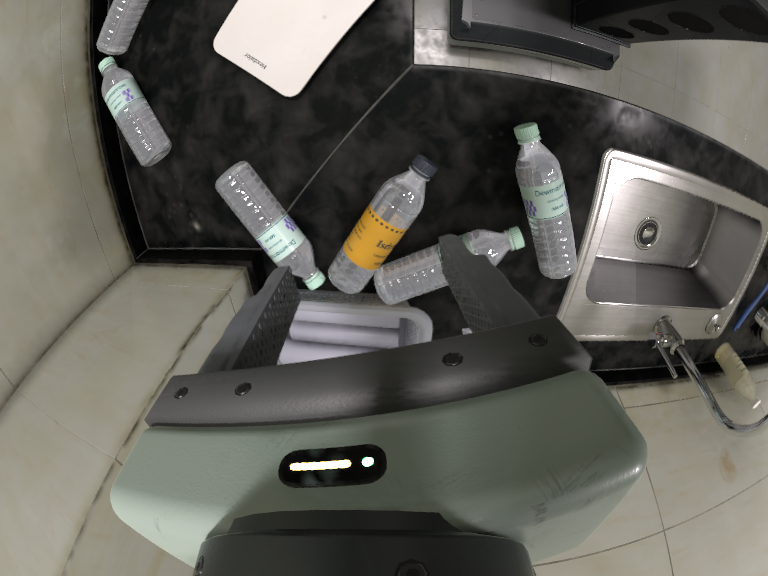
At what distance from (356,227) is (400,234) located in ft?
0.210

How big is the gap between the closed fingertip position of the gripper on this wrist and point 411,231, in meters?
0.319

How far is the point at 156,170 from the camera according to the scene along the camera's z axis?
1.505 ft

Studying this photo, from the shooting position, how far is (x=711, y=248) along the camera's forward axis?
54.3cm

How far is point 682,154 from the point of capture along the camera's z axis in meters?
0.338

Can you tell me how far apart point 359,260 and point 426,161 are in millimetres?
167

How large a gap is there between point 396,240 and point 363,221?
0.053 meters

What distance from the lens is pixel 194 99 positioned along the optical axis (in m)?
0.386

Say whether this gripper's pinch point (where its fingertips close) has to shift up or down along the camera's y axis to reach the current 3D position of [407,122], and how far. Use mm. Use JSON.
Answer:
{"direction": "up", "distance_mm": 214}

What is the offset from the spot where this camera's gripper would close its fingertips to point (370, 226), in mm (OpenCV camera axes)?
(-8, -72, 243)

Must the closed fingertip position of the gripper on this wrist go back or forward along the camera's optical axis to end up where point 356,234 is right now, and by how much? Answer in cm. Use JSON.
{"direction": "forward", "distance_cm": 26.1}

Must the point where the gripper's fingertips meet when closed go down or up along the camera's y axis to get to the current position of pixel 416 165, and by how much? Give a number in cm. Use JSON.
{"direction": "up", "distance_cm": 14.6}

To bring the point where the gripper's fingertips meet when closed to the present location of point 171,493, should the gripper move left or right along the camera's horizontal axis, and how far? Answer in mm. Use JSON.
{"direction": "left", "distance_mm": 30}

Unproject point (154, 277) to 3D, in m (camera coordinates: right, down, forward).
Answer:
(-0.426, -0.020, 0.490)

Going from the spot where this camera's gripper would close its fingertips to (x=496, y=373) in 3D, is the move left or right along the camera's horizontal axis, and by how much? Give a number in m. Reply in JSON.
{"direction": "right", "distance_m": 0.033}

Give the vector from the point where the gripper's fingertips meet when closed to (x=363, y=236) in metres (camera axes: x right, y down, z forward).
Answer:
(-0.018, -0.060, 0.253)

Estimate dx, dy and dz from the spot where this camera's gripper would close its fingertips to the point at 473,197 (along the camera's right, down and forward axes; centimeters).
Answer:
(14.2, -12.2, 26.2)

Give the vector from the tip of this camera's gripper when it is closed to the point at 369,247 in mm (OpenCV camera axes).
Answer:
(-10, -45, 257)

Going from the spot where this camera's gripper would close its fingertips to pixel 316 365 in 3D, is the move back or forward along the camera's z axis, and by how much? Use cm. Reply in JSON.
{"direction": "back", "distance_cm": 11.0}

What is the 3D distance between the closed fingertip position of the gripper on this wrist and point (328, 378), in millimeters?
119
